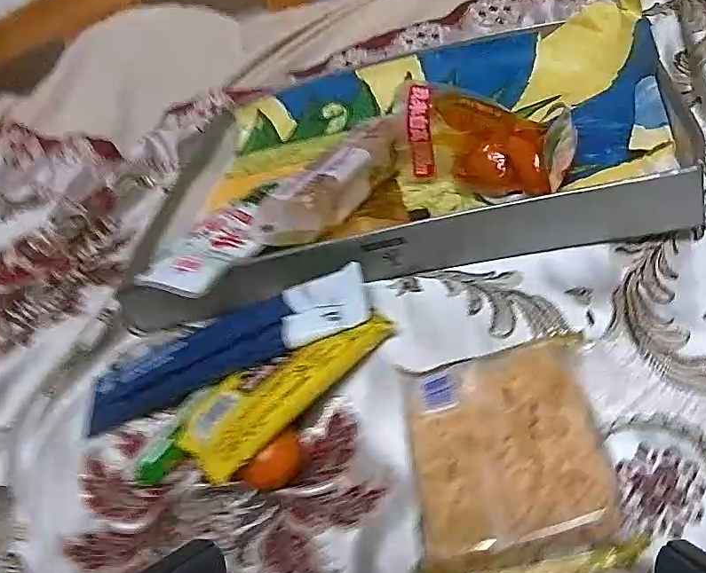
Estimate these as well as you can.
Q1. quick q: pixel [13, 131] under 1100 millimeters from the cam? Reply YES or NO.
A1. YES

Q2. Is the camera closer to pixel [269, 260] than to pixel [327, 376]? Reply YES or NO.
A2. NO

Q3. Could you estimate how far pixel [679, 136] is from the camera, in millimeters? Number only.
A3. 333

